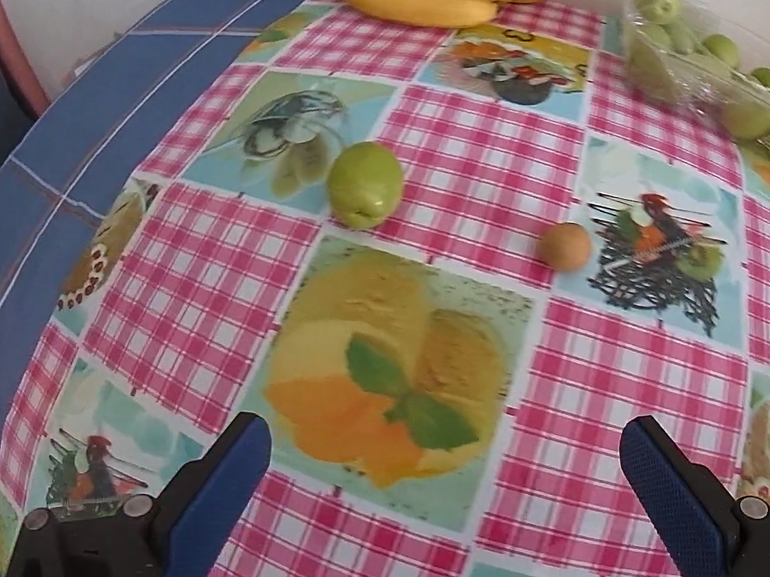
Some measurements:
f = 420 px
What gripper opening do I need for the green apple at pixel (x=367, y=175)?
Width-wise, the green apple at pixel (x=367, y=175) comes in at 1.5in.
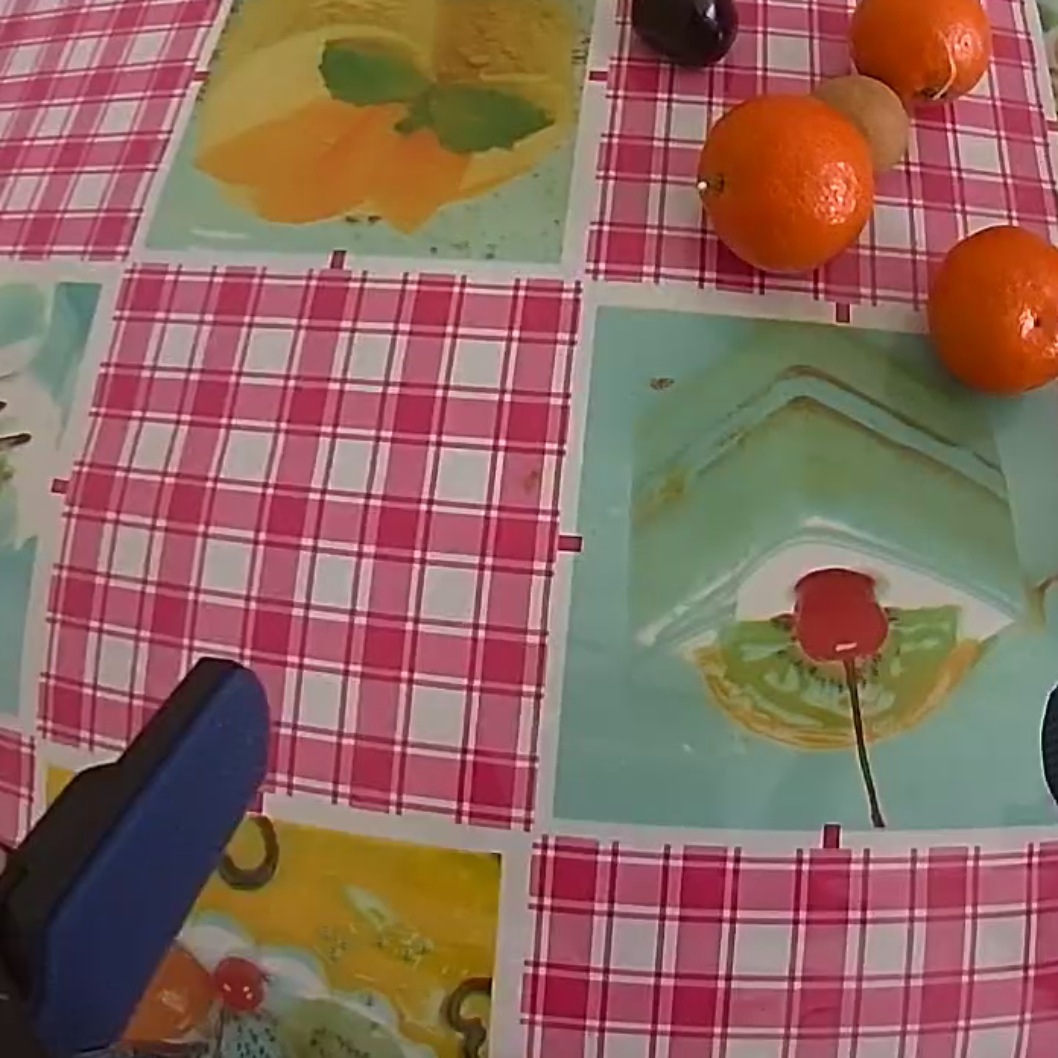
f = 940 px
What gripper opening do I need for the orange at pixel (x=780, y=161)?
Width-wise, the orange at pixel (x=780, y=161) comes in at 1.5in.
